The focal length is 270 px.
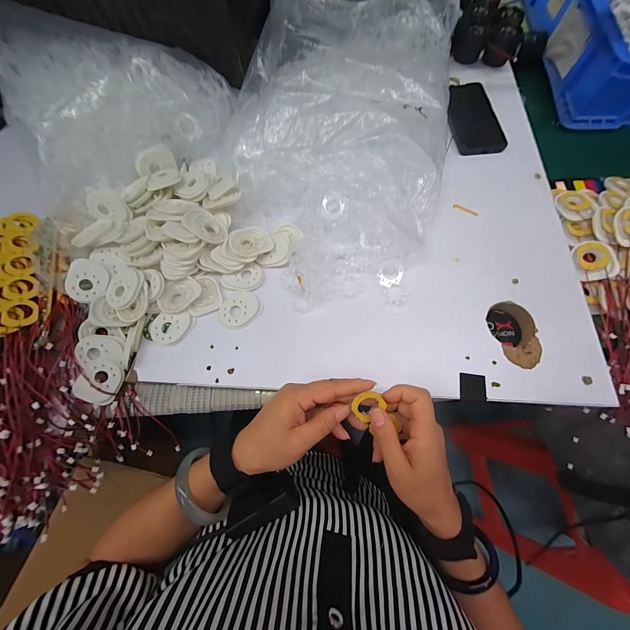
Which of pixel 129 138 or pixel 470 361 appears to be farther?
pixel 129 138

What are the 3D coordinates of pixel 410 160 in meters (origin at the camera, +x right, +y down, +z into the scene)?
(0.129, -0.208, 0.361)

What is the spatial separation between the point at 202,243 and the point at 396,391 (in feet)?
1.025

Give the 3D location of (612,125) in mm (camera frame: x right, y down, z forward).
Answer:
(584, -371, 524)

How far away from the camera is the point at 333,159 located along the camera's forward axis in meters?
0.346

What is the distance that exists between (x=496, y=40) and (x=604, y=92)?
8.40 inches

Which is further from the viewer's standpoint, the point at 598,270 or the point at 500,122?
the point at 500,122

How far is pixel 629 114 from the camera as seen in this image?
0.503 meters

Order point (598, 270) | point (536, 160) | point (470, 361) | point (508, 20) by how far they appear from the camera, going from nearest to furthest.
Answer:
point (470, 361) < point (598, 270) < point (536, 160) < point (508, 20)

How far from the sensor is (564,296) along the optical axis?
367 mm

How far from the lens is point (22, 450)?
310 millimetres

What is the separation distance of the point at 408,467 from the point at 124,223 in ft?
1.574

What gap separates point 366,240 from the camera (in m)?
0.378

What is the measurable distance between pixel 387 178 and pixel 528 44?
1.863 feet

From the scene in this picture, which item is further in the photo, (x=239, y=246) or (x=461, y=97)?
(x=461, y=97)

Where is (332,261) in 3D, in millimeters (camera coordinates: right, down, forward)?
(25, -76, 380)

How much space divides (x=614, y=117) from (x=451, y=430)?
2.957ft

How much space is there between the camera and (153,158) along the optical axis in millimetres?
396

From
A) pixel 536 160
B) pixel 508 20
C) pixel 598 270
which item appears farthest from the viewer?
pixel 508 20

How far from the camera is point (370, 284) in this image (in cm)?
37.8

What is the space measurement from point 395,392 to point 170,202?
392 mm

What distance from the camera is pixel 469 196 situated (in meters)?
0.429

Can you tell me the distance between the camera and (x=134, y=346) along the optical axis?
34.8cm
